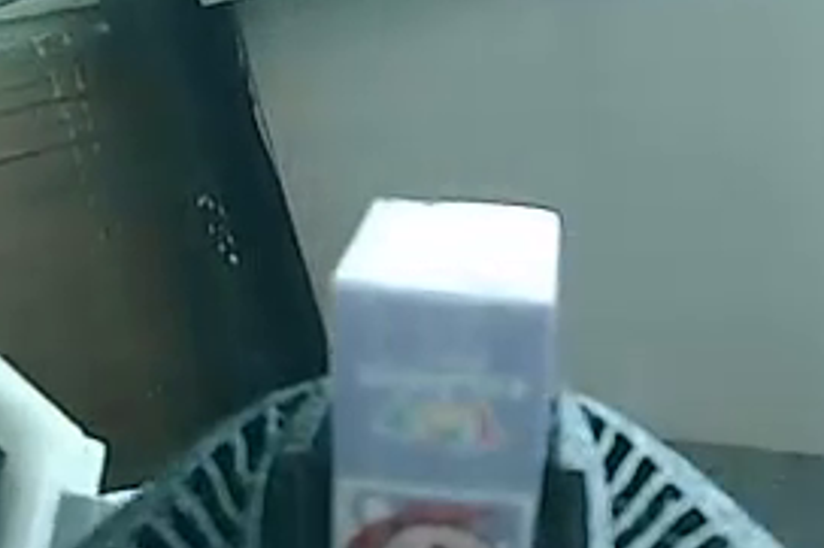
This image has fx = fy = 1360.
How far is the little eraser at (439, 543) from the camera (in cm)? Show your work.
Physical size ≈ 1.7 cm
Edge pixels: (332, 542), (535, 544)
Apparent size = sqrt((535 - 332)^2 + (544 - 542)^2) = 203 px
Depth = focal length * physical size / apparent size = 1360 * 1.7 / 203 = 11.4 cm
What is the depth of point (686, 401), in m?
0.603
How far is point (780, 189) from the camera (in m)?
0.523
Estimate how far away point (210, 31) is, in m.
0.711
